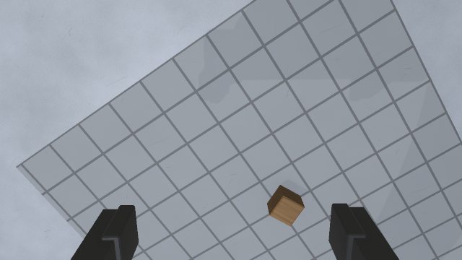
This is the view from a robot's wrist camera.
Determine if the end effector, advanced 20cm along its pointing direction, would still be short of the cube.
No.
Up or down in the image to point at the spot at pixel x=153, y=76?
up
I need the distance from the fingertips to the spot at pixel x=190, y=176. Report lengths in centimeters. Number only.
13.3
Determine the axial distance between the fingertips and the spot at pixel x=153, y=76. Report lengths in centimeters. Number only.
12.3
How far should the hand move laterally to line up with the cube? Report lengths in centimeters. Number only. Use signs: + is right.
+4.1
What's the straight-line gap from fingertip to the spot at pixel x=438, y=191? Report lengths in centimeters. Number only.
21.8
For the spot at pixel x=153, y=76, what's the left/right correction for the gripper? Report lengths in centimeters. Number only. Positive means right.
-5.9
